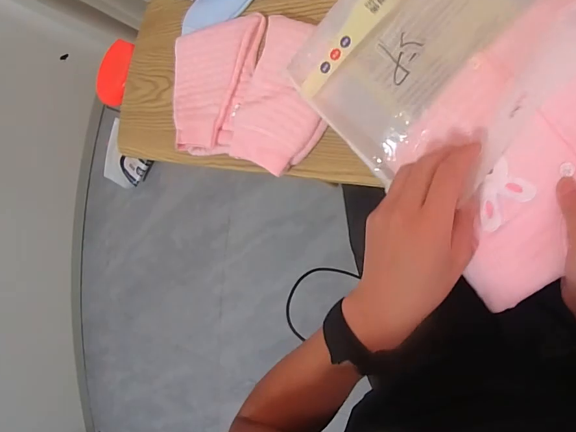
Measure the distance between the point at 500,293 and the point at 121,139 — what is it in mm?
609

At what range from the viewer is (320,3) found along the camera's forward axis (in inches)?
18.03

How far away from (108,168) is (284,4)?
5.825ft

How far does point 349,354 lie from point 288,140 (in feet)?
0.767

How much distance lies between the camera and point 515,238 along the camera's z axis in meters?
0.278

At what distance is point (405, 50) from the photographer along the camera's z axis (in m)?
0.336

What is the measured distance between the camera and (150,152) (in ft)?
1.967

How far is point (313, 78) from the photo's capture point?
15.95 inches

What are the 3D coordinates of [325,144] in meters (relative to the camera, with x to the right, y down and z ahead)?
(0.041, -0.079, 0.439)

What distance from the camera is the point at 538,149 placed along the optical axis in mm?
267

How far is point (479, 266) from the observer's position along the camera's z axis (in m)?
0.295

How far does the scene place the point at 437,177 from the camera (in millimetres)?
268

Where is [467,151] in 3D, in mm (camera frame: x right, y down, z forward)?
(130, -47, 268)

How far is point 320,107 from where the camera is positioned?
41.1cm

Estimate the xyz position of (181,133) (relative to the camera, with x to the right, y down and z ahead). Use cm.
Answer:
(-14.7, -10.3, 51.4)
